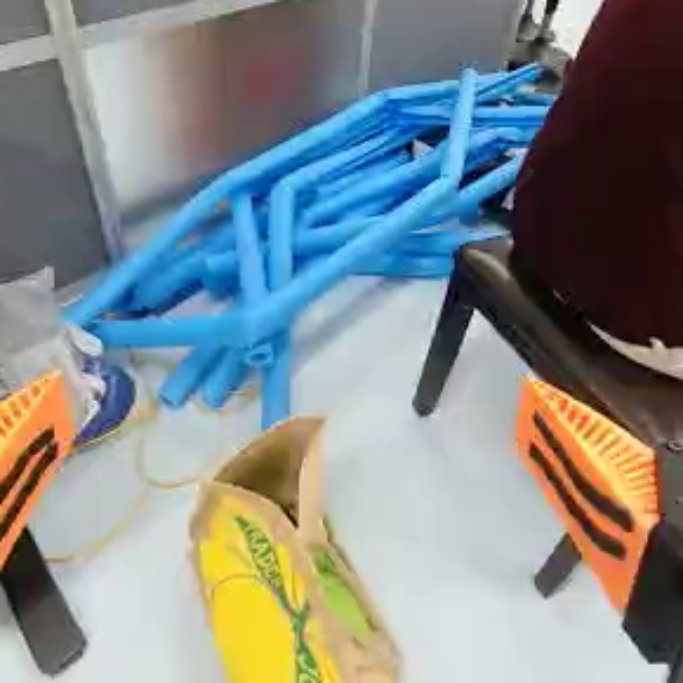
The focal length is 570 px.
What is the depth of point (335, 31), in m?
1.511
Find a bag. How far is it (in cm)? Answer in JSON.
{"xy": [300, 632], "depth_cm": 69.6}
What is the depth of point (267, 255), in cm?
128.1
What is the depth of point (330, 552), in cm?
82.2
